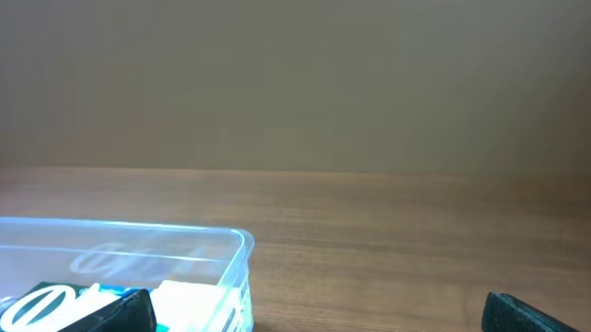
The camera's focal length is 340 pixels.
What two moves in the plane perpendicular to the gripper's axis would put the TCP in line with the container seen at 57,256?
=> 260 millimeters left; 129 millimeters down
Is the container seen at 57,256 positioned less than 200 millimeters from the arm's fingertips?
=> No
